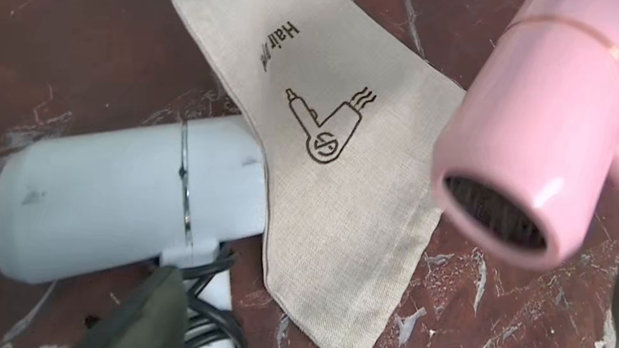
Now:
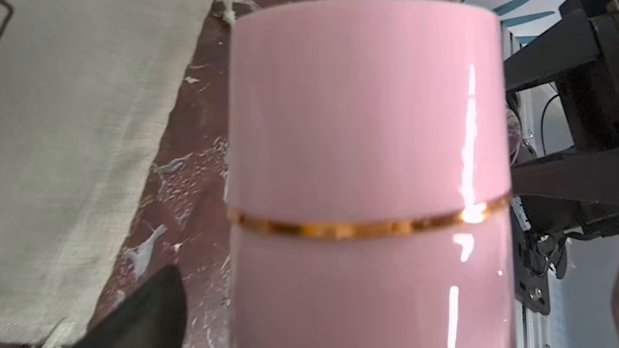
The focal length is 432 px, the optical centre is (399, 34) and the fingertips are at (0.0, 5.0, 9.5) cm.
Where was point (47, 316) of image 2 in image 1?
[343, 341]
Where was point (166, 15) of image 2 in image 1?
[447, 131]
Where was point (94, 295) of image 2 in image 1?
[371, 340]
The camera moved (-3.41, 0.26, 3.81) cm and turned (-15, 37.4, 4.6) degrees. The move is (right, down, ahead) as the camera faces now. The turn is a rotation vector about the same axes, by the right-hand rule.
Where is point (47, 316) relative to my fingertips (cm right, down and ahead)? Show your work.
Match in image 1: (343, 341)
Lens distortion: small, but non-square pixels can throw off triangulation
Depth by eye ≈ 18.1 cm
Right of the camera ≈ -14.8 cm
Down from the camera ≈ 11.1 cm
Offset = (right, down, depth) − fingertips = (-14.8, 11.1, 18.1) − (0.0, 5.0, 9.5) = (-14.8, 6.1, 8.6) cm
Between the fingers? no
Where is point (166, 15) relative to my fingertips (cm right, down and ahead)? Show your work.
Match in image 1: (447, 131)
Lens distortion: small, but non-square pixels can throw off triangulation
Depth by eye ≈ 27.4 cm
Right of the camera = (x − centre x) × depth ÷ focal length = (166 − 399) × 27.4 ÷ 432 = -14.8 cm
Down from the camera = (y − centre y) × depth ÷ focal length = (15 − 34) × 27.4 ÷ 432 = -1.2 cm
Offset = (right, down, depth) − fingertips = (-14.8, -1.2, 27.4) − (0.0, 5.0, 9.5) = (-14.8, -6.2, 17.9) cm
Between the fingers? no
